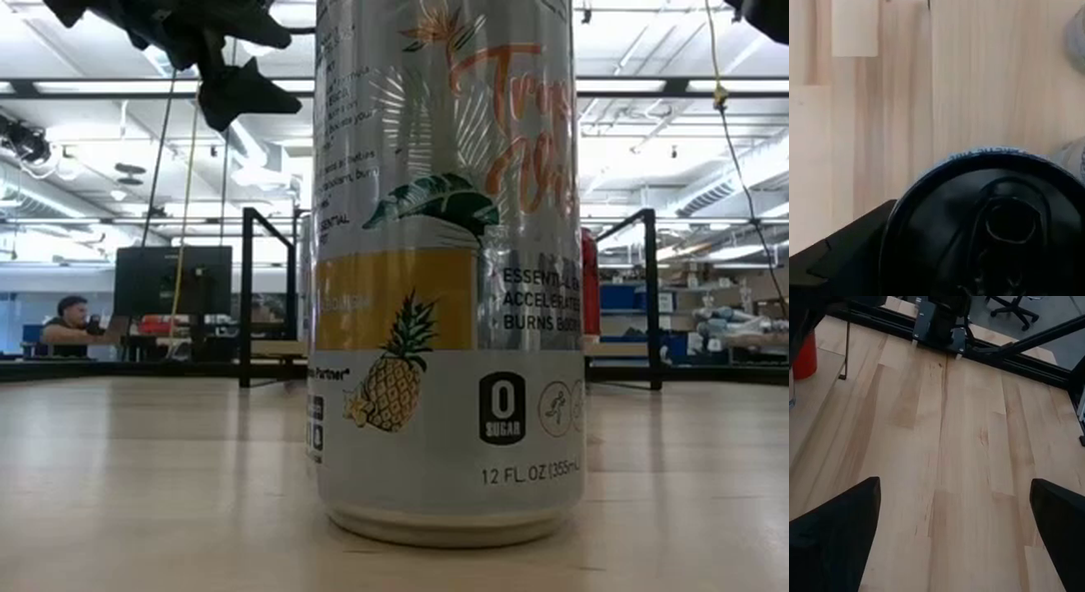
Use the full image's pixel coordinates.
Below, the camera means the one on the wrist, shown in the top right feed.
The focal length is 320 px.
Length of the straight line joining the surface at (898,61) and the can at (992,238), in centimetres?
approx. 24.7 cm
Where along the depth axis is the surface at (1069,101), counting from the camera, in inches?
approx. 9.7 in
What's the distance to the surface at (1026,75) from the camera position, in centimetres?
approx. 25.0 cm
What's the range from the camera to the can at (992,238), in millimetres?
approx. 78 mm
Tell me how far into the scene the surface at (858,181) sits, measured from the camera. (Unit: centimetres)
approx. 29.1 cm
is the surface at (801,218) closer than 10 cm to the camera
no
